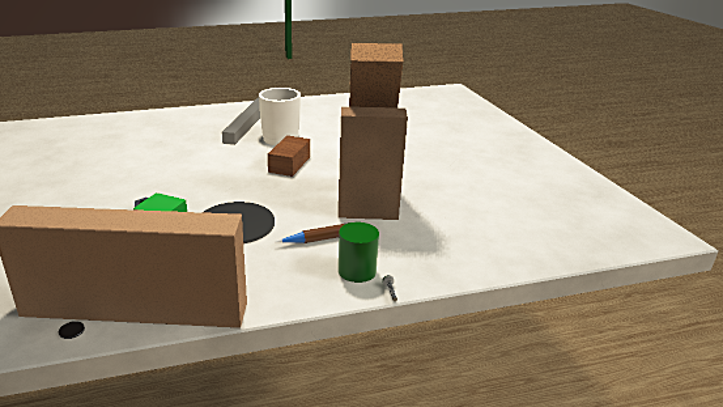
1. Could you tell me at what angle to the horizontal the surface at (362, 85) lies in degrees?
73 degrees
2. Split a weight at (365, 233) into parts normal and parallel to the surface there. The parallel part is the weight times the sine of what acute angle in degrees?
0 degrees
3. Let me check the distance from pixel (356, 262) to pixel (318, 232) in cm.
8.6 centimetres
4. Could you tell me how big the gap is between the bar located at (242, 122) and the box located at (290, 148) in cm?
8.8 centimetres
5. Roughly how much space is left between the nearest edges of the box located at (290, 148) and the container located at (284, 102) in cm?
2.7 centimetres
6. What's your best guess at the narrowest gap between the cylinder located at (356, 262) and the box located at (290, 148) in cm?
21.5 centimetres
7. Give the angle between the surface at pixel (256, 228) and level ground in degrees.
1 degree
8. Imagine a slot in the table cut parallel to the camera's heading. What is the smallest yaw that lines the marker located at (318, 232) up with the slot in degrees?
66 degrees
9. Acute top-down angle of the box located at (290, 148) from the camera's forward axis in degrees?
15 degrees
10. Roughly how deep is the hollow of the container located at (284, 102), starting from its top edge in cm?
7.0 centimetres
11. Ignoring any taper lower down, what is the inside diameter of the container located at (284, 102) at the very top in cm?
5.6 centimetres
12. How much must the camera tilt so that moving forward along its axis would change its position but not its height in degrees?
29 degrees
